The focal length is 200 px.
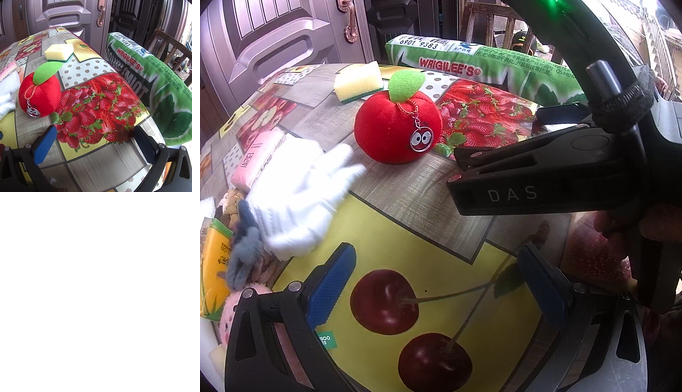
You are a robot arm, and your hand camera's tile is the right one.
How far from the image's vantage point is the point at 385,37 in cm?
128.1

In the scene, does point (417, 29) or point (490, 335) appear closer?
point (490, 335)

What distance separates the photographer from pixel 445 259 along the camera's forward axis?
0.11m

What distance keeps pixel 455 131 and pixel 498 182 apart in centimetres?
10.9

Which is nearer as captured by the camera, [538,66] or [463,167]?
[463,167]

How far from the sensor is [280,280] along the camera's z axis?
96 mm

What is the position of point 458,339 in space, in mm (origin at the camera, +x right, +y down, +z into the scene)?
(10, 78, 86)

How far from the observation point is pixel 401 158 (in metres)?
0.14

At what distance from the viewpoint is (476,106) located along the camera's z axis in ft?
0.63

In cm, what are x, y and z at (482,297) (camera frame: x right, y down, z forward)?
(2.4, 5.7, 9.9)

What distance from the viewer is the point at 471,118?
0.595 feet

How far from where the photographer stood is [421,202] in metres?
0.14

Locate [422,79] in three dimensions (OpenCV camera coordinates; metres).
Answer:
(-0.014, -0.092, 0.135)

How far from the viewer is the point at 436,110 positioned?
138 mm

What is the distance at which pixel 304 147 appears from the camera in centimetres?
14.3

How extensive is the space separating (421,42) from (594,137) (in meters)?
0.55

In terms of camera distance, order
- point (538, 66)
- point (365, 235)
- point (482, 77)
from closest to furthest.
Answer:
1. point (365, 235)
2. point (538, 66)
3. point (482, 77)

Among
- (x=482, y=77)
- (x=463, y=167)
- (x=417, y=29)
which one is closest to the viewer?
(x=463, y=167)

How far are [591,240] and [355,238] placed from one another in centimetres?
16.7

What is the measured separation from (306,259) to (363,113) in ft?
0.37

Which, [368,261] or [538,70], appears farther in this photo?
[538,70]

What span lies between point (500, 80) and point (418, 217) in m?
0.37

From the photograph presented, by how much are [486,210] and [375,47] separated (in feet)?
6.62
